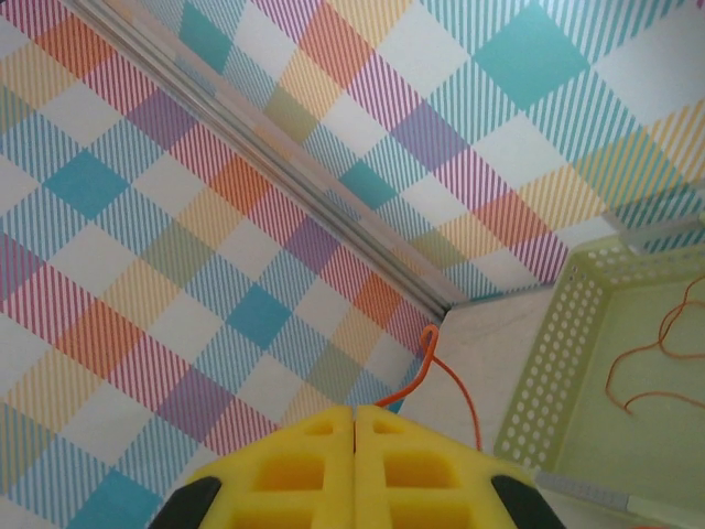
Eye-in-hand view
Can you measure the green basket at 545,365 to pixel 463,138 in millimeters? Leave out the unit. Answer: 304
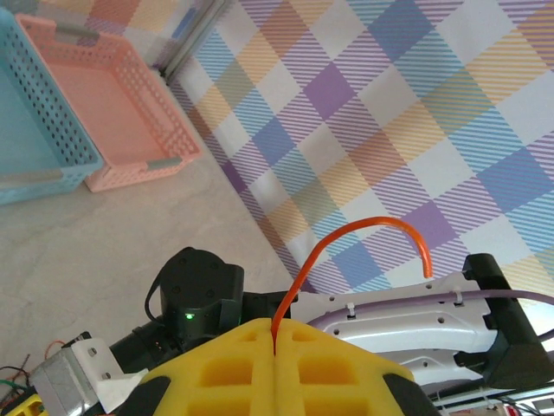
Can you measure pixel 257,140 to pixel 189,64 in millimeters? Leave out the unit. Answer: 282
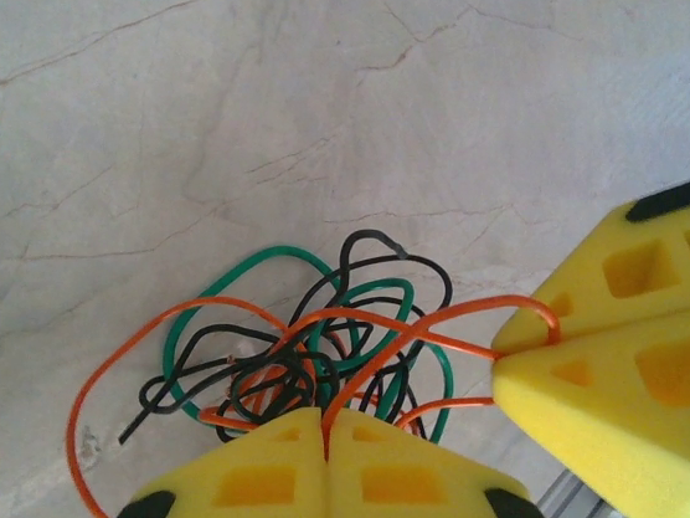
Can you measure pixel 93,476 to pixel 577,210 in millimeters? Leave out the unit. Answer: 248
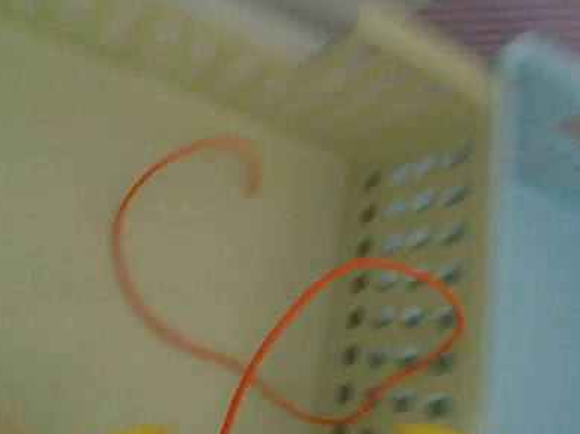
Can you measure the yellow-green basket at 405,249 to pixel 254,197 in millimeters? Leave out the unit. Answer: 65
